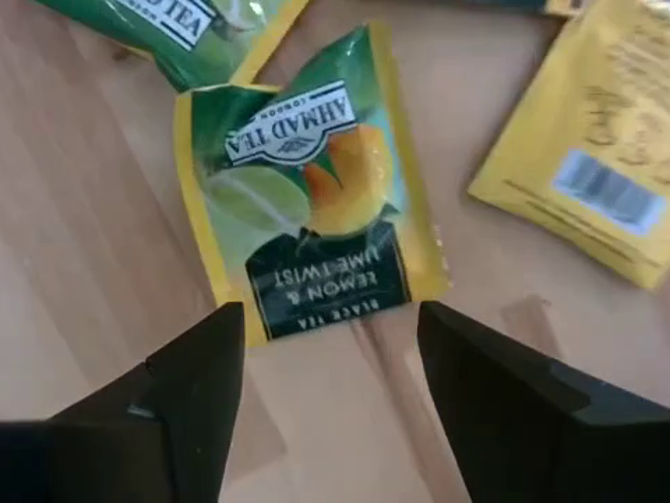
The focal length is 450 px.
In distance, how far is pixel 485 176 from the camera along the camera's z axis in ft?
0.417

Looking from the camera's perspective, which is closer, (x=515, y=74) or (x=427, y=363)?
(x=427, y=363)

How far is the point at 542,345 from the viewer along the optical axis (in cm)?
14.1

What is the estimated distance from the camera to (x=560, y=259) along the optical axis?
0.137 meters

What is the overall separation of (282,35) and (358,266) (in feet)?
0.209

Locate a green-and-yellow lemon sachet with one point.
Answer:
[307, 189]

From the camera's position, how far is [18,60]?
113mm

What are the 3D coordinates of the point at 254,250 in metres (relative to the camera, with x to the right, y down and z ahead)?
(-0.022, 0.000, 0.124)

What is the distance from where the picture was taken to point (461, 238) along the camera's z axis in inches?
5.23

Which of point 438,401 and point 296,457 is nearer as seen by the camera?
point 438,401

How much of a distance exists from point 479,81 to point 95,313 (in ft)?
0.412

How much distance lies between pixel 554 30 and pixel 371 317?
9.1 cm

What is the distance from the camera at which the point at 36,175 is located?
0.118 metres

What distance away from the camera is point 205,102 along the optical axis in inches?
4.37

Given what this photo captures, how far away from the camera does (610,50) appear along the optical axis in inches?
4.84

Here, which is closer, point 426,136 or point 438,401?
point 438,401

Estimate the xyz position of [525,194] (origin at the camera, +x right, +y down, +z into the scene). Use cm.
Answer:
(5.2, -1.5, 12.8)

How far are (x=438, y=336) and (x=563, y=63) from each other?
0.265 feet
